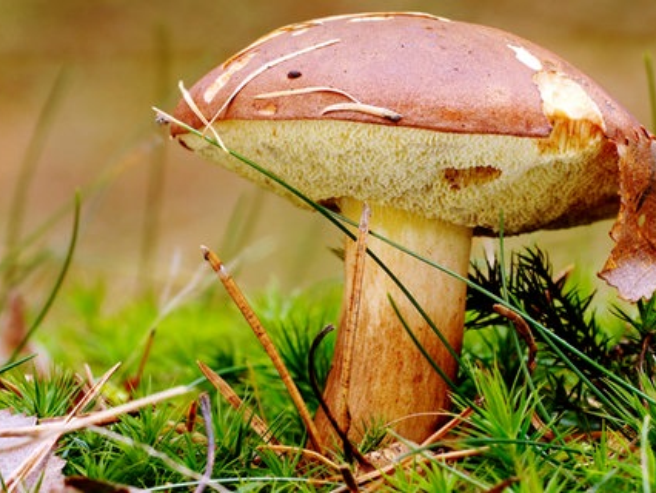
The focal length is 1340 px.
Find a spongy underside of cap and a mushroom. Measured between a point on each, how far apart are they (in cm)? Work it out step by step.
Spongy underside of cap: at (433, 170), depth ≈ 27.8 cm
Mushroom: at (430, 174), depth ≈ 28.0 cm
Difference in the image plane ≈ 0.1 cm
Depth difference = 28.0 - 27.8 = 0.2 cm
Straight-line distance = sqrt(difference in the image plane^2 + depth difference^2) = sqrt(0.1^2 + 0.2^2) = 0.2 cm
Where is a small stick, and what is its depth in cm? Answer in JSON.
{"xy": [265, 344], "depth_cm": 27.0}
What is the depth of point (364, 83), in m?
0.262
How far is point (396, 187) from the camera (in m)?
0.288
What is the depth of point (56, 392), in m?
0.289
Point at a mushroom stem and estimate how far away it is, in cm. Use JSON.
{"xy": [384, 332], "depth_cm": 30.5}
